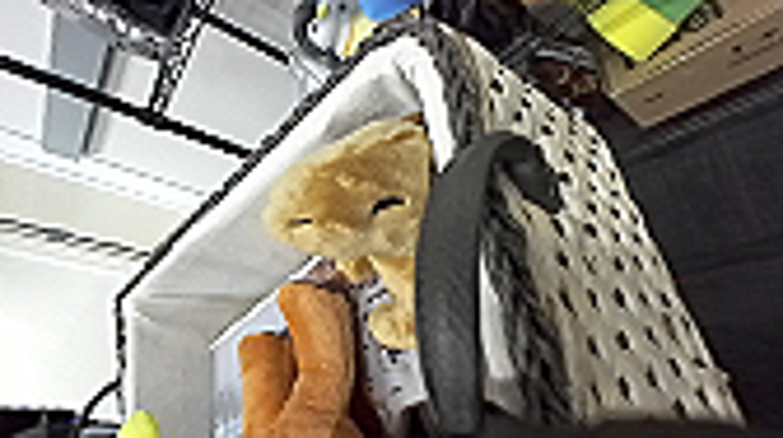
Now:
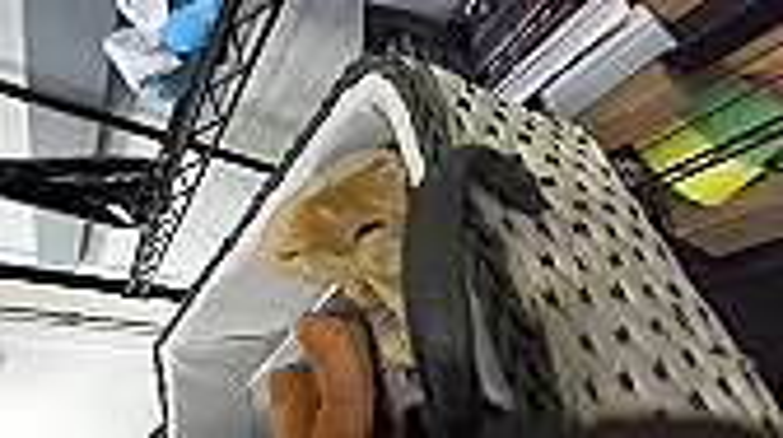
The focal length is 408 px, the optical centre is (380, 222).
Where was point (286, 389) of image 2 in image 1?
[258, 356]
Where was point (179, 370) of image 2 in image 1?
[140, 324]
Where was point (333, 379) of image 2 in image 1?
[314, 353]
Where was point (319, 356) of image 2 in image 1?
[301, 328]
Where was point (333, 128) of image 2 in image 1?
[351, 89]
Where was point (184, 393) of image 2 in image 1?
[144, 348]
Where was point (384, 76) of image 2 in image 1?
[420, 43]
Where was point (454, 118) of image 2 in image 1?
[487, 100]
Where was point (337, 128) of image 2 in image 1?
[357, 90]
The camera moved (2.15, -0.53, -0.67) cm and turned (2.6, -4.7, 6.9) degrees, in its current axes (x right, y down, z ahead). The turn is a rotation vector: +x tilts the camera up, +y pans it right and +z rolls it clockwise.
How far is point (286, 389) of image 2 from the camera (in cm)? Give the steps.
Same point in image 1: (258, 356)
Lens distortion: small
Corrected for the turn = (258, 356) rotated by (-2.6, 4.7, -6.9) degrees = (310, 386)
Shift in x = 310 - 286 = 24 px
Pixels from centre = 310 - 380 = -70 px
Depth = (focal length * move right - pixels from centre * move ahead) / shift = (408 * 2.15 - (-70) * (-0.67)) / 24 = (877.2 - 46.9) / 24 = 830.3 / 24 = 34.6 cm
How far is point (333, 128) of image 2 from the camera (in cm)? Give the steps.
Same point in image 1: (351, 89)
Lens distortion: small
Corrected for the turn = (351, 89) rotated by (-2.6, 4.7, -6.9) degrees = (370, 112)
Shift in x = 370 - 333 = 37 px
Pixels from centre = 370 - 380 = -10 px
Depth = (focal length * move right - pixels from centre * move ahead) / shift = (408 * 2.15 - (-10) * (-0.67)) / 37 = (877.2 - 6.7) / 37 = 870.5 / 37 = 23.5 cm
